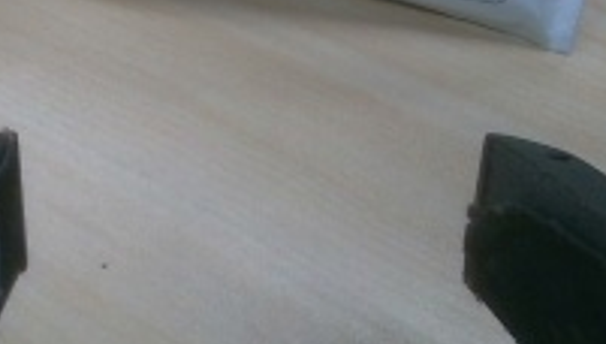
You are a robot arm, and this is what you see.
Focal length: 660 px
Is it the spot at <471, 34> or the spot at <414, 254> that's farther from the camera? Looks like the spot at <471, 34>.
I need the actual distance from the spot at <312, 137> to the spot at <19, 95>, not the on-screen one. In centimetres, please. Straight line: 7.7 centimetres.
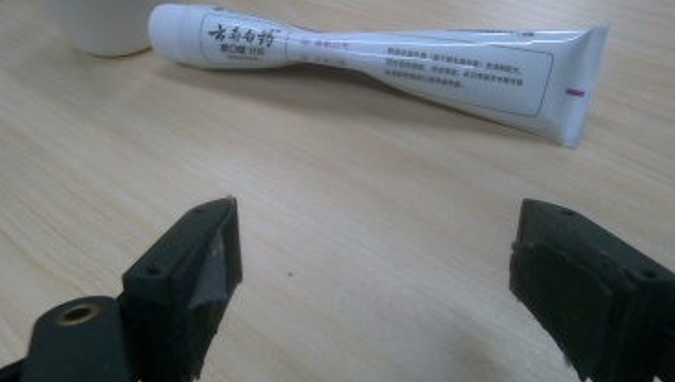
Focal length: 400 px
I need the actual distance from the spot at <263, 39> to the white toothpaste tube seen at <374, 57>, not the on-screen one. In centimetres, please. Straight line: 5.1 centimetres.
